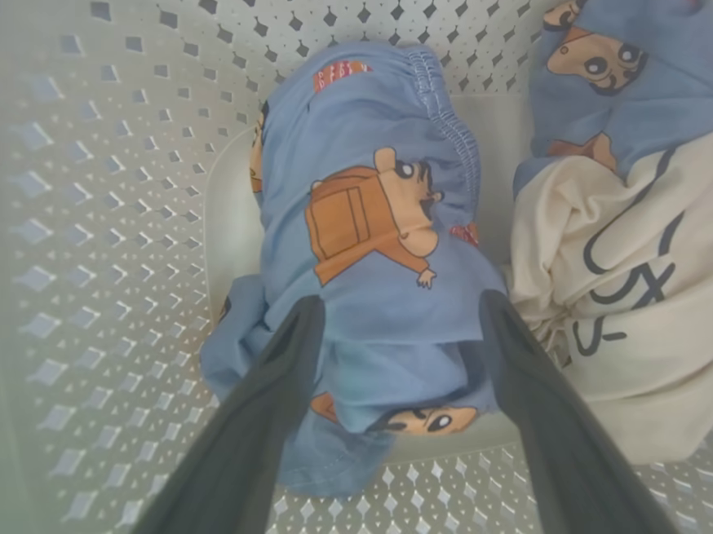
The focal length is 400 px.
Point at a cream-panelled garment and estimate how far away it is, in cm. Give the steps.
Position in the image: (637, 258)
Opposite edges: (625, 183), (660, 461)
Apparent span = √((660 - 625)² + (461 - 183)²) = 280 px
True span ≈ 10.4 cm
Depth = focal length · true span / apparent span = 400 · 10.4 / 280 = 14.9 cm
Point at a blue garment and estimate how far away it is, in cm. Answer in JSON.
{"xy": [365, 174], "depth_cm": 13.7}
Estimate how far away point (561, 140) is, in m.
0.176
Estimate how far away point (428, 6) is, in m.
0.144
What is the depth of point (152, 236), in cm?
14.4
